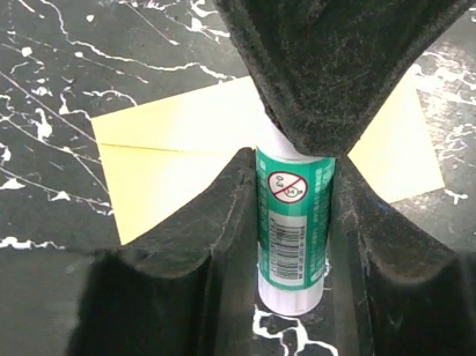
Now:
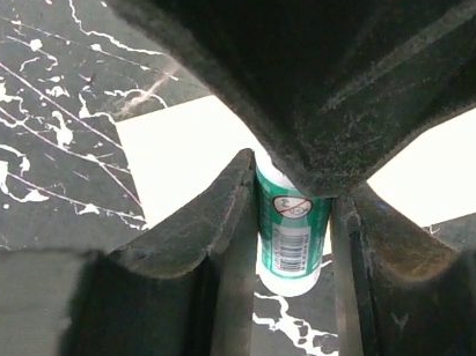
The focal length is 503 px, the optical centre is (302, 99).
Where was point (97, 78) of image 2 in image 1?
[78, 80]
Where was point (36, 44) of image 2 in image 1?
[27, 51]
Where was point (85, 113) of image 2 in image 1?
[64, 110]
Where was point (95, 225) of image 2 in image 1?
[65, 211]
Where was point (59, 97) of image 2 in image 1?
[43, 96]
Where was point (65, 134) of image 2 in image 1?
[45, 128]
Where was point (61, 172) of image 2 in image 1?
[39, 162]
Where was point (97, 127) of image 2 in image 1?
[74, 123]
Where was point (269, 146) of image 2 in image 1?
moved
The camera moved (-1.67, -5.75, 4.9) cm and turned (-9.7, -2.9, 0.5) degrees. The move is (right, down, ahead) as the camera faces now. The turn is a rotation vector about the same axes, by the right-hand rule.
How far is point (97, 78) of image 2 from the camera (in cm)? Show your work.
In image 1: (78, 80)
Lens distortion: small
Corrected for the turn = (78, 80) rotated by (9.7, 2.9, -0.5) degrees = (103, -3)
Shift in y = -3 - 78 = -81 px
Pixels from centre = -3 - 99 = -102 px
Depth = (focal length * move down - pixels from centre * move ahead) / shift = (503 * (-5.75) - (-102) * 4.9) / (-81) = (-2892.25 - (-499.8)) / (-81) = -2392.45 / (-81) = 29.5 cm
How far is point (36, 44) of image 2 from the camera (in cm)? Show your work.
In image 1: (27, 51)
Lens distortion: small
Corrected for the turn = (27, 51) rotated by (9.7, 2.9, -0.5) degrees = (51, -32)
Shift in y = -32 - 44 = -76 px
Pixels from centre = -32 - 99 = -131 px
Depth = (focal length * move down - pixels from centre * move ahead) / shift = (503 * (-5.75) - (-131) * 4.9) / (-76) = (-2892.25 - (-641.9)) / (-76) = -2250.35 / (-76) = 29.6 cm
